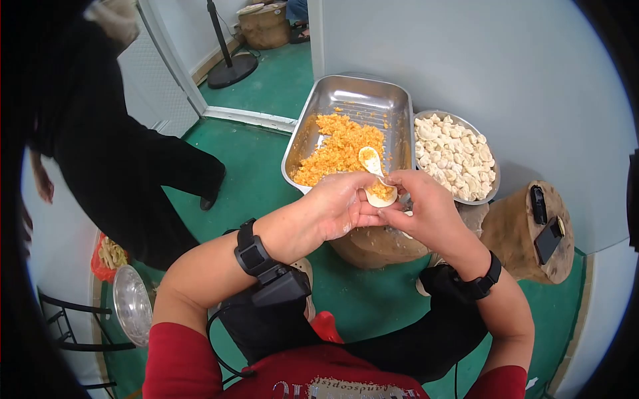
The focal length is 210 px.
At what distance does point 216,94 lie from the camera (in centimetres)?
111.9

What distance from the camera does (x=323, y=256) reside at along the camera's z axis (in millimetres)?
726

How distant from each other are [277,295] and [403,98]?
1.780 ft

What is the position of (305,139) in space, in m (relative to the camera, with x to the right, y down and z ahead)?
(-0.060, -0.133, 0.425)

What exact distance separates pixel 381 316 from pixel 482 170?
0.580 metres

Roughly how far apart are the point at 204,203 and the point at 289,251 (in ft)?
2.605

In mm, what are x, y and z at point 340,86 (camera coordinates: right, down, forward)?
(20, -317, 502)

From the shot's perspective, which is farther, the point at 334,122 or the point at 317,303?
the point at 317,303

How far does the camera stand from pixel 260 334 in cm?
31.8

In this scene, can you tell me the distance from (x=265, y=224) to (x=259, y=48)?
191.8 centimetres

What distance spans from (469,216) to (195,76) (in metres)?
1.845

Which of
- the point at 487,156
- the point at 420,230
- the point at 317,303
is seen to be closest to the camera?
the point at 420,230

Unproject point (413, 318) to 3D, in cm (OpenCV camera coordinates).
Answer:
(31.2, 45.9, 65.9)

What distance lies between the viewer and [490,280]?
7.12 inches

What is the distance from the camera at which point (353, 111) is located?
1.646 ft

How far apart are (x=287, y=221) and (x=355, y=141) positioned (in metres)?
0.276

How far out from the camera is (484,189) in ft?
1.221

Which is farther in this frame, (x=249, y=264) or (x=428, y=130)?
(x=428, y=130)

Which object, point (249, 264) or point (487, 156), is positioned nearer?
point (249, 264)

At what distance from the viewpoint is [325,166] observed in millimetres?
420

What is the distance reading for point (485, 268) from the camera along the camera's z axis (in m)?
0.188

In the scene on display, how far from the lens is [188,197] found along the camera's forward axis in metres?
0.775

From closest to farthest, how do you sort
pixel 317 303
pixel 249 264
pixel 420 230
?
1. pixel 249 264
2. pixel 420 230
3. pixel 317 303
